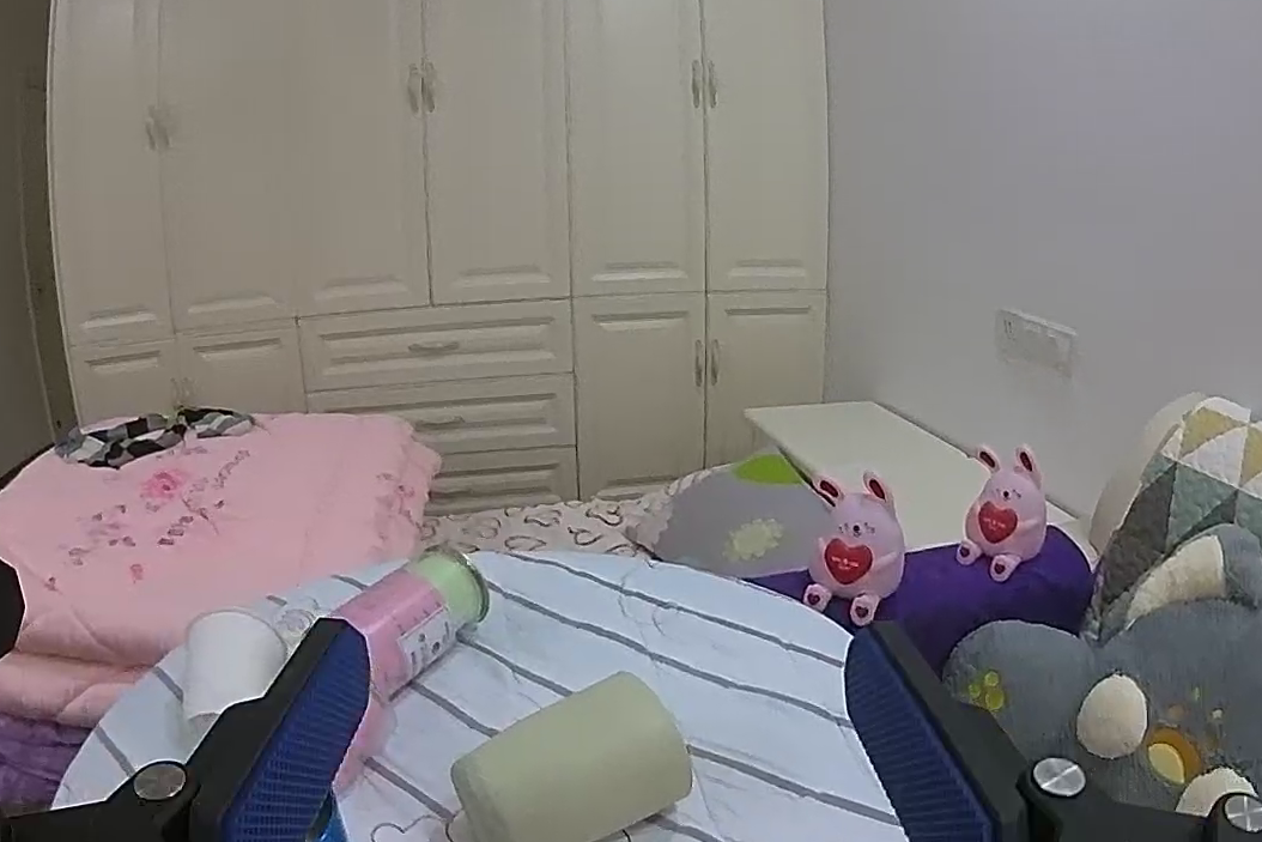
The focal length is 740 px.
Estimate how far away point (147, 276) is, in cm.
182.9
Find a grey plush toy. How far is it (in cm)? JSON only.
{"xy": [1199, 696], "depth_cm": 52.1}
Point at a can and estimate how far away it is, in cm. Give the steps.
Location: (420, 610)
Edge pixels: (389, 574), (443, 654)
Apparent span = sqrt((443 - 389)^2 + (654 - 574)^2) = 97 px
Actual span: about 6.5 cm
Depth = focal length * actual span / apparent span = 740 * 6.5 / 97 = 49.6 cm
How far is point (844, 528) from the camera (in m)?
0.791
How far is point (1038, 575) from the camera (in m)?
0.818
